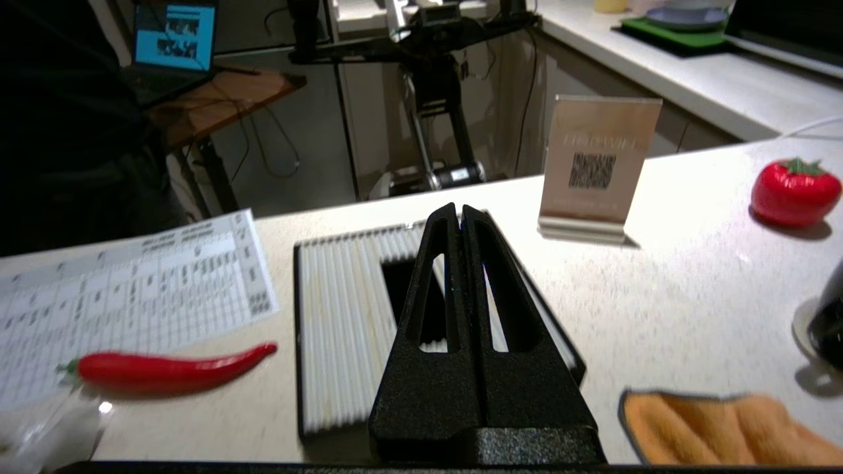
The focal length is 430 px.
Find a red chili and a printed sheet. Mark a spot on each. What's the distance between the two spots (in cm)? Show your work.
Red chili: pixel (165, 370), depth ≈ 35.2 cm
Printed sheet: pixel (126, 276), depth ≈ 47.5 cm
Gap in the image plane ≈ 13.9 cm
Depth gap = 47.5 - 35.2 = 12.3 cm
Total distance = √(gap in the image plane² + depth gap²) = √(13.9² + 12.3²) = 18.6 cm
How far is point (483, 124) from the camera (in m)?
1.875
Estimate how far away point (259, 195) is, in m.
1.955
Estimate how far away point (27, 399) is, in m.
0.350
